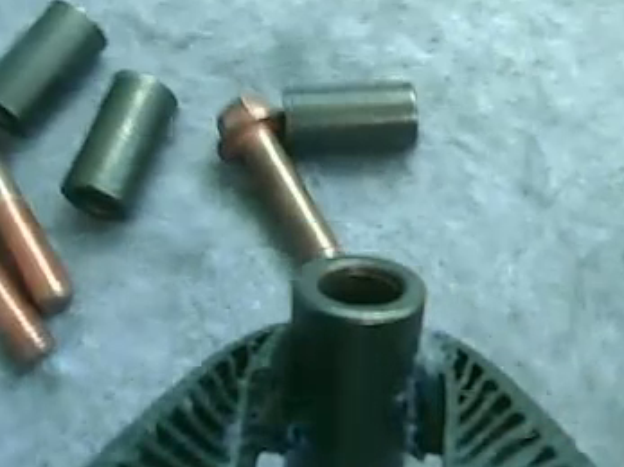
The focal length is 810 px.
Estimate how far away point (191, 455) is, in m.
0.096
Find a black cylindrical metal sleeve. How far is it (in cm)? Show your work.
Position in the image: (105, 180)
Opposite edges: (88, 213), (154, 79)
Size in the image = sqrt((154 - 88)^2 + (213 - 79)^2) = 149 px
Real size: about 3.8 cm
Depth = focal length * real size / size in the image = 810 * 3.8 / 149 = 20.7 cm
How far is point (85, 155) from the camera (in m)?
0.197
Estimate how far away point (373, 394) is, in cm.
11.4
